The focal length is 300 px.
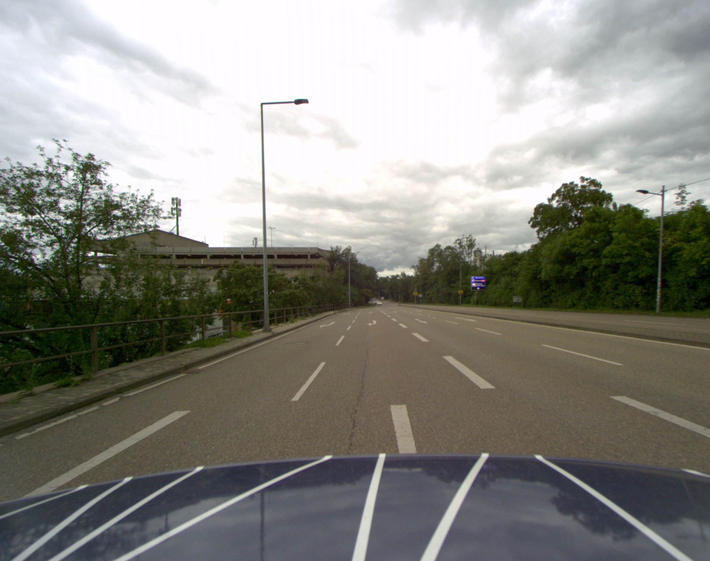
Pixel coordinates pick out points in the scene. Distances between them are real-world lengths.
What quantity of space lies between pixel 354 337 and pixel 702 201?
2311 centimetres

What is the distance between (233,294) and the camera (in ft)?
87.1

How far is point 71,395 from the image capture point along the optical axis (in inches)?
226

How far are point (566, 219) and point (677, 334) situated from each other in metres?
21.8

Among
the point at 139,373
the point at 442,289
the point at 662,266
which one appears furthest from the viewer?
the point at 442,289

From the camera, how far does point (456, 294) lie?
61.0m

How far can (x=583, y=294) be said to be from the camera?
24916mm

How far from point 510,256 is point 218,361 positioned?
44.9 metres

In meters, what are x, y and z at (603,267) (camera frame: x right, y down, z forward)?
(19.34, -1.02, 21.91)

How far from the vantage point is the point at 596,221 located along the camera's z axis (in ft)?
76.1

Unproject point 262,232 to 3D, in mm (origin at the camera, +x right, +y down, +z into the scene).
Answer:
(-4266, -2227, 15240)

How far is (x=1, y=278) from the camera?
6.92 metres

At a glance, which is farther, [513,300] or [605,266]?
[513,300]

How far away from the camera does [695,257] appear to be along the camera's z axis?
15.2 meters

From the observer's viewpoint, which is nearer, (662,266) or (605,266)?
(662,266)

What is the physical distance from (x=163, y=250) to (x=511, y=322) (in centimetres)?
8159

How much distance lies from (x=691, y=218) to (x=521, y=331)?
523 inches

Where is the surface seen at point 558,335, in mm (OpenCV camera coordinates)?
(8293, 2235, 11449)

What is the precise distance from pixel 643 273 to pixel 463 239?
150ft

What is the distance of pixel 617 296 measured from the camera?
2123 centimetres

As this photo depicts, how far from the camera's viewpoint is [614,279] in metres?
21.2

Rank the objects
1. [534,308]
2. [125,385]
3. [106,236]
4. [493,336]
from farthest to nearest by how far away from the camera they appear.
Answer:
[534,308]
[493,336]
[106,236]
[125,385]

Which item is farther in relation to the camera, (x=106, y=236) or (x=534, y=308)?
(x=534, y=308)
